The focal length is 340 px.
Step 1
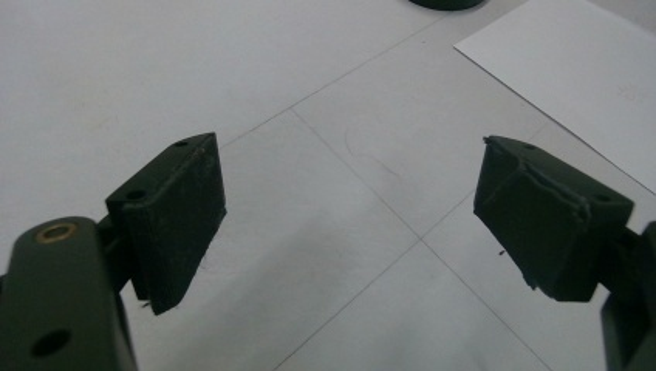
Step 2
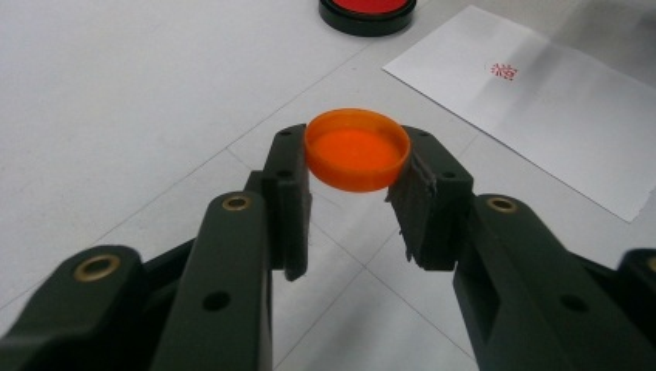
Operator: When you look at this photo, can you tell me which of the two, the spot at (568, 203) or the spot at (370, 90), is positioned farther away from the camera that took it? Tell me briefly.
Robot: I'd go with the spot at (370, 90).
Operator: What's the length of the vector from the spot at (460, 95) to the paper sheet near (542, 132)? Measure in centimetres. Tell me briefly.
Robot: I'd say 4.8 cm.
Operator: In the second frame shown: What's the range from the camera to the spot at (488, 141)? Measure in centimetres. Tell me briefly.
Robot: About 17.8 cm from the camera.
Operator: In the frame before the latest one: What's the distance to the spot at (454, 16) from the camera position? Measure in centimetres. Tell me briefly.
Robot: Close to 21.2 cm.
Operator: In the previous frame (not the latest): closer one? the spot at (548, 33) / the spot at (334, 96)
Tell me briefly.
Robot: Going with the spot at (334, 96).
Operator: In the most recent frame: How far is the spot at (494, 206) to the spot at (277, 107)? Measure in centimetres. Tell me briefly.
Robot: My estimate is 13.9 cm.
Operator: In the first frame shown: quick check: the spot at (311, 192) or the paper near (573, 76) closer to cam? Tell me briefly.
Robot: Should be the spot at (311, 192).
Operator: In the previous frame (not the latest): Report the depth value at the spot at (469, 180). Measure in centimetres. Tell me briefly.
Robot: Its depth is about 15.4 cm.
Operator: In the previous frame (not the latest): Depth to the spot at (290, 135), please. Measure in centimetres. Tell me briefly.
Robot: Roughly 16.2 cm from the viewpoint.
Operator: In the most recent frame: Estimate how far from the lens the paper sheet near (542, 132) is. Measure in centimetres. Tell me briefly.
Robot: I'd estimate 18.2 cm.
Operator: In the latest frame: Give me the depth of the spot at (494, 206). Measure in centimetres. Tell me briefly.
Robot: Roughly 7.4 cm from the viewpoint.
